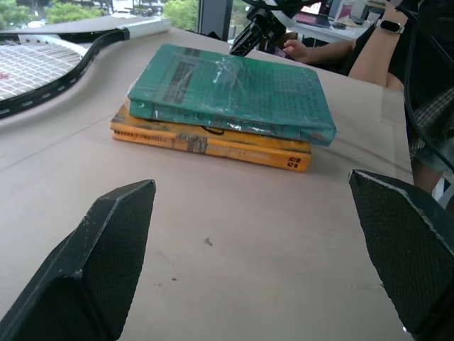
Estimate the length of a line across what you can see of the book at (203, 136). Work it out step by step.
True size: about 20.7 cm
Opposite edges: (113, 118), (311, 158)
Size in the image = sqrt((311 - 113)^2 + (158 - 118)^2) = 202 px
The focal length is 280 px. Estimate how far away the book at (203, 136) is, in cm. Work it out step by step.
Depth = focal length * true size / size in the image = 280 * 20.7 / 202 = 28.7 cm
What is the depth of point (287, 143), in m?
0.292
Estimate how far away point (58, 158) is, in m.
0.266
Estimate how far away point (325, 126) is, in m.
0.287
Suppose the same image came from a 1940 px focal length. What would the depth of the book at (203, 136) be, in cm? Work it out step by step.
Depth = focal length * true size / size in the image = 1940 * 20.7 / 202 = 198.8 cm
